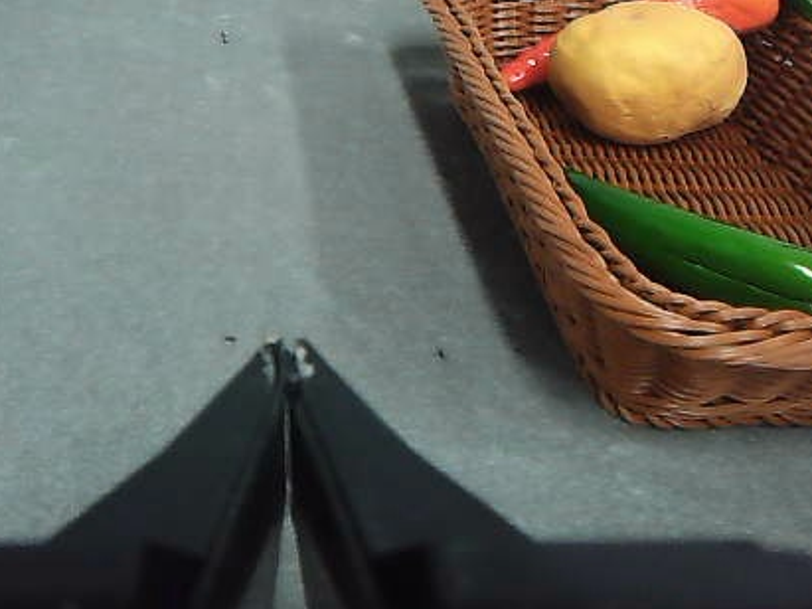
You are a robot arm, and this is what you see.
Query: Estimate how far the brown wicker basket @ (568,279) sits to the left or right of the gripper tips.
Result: 8.3 cm to the right
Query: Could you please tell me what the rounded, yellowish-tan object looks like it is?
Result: It looks like a potato.
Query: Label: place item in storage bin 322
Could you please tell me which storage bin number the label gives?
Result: The label gives storage bin number 322.
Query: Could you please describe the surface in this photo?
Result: It is a plain grey surface with a few small dark specks on it.
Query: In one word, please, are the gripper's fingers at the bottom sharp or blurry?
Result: Blurry
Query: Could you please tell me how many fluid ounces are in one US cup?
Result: 8 US fluid ounces
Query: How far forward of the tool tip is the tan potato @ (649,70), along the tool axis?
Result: 27.0 cm
